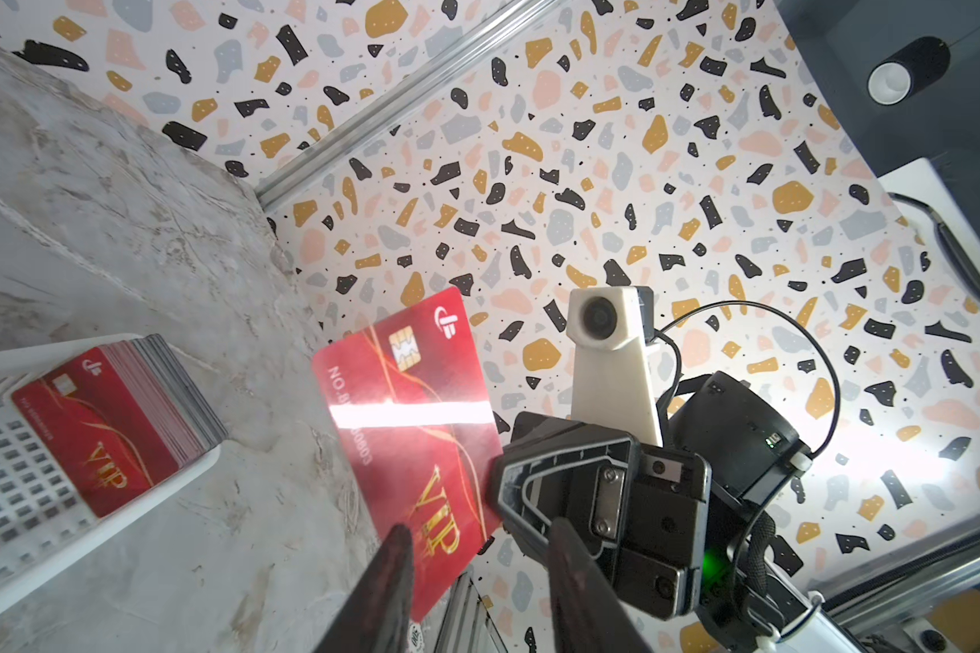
The forward offset of the white logo near column 447, row 321 from the gripper's fingertips along the tool axis is 5.2 cm.
The sideways correction needed to align the end effector with the red card near column 401, row 376 is 2.5 cm to the left.
Along its own axes, the gripper should go toward the white logo near column 447, row 321 by 1.1 cm to the left and 3.1 cm up.
The gap between the jaw tips and the white slotted plastic basket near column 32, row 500 is about 27.2 cm.
The axial distance from the jaws to the red card near column 401, row 376 is 3.7 cm.
